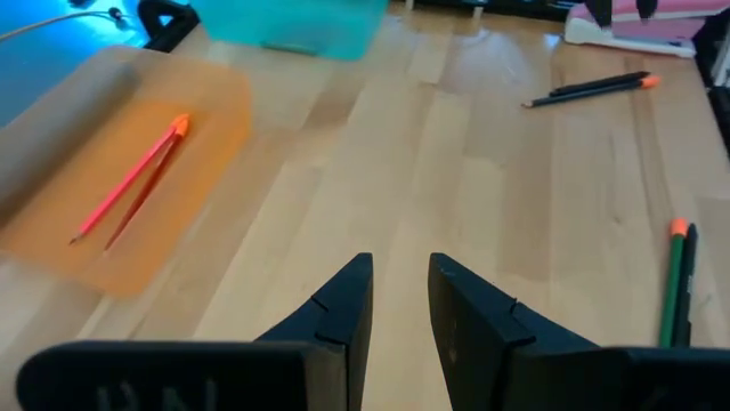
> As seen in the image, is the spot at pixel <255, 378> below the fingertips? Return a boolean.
true
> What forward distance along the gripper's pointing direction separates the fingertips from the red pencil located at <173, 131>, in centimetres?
33.6 cm
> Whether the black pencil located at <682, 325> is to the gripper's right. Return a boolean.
true
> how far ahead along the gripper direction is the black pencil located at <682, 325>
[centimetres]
15.1 cm
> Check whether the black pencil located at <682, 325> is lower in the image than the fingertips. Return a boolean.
true
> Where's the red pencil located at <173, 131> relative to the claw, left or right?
left
